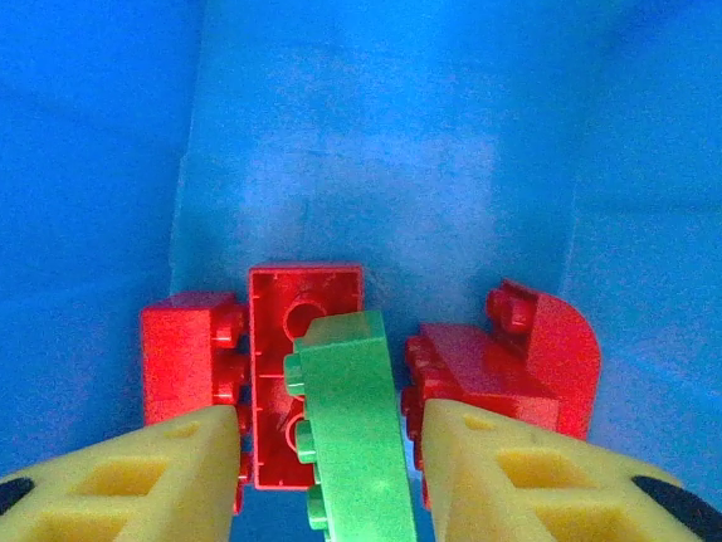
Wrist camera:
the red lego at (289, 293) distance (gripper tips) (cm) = 5.4
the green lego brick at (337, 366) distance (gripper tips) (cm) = 1.4
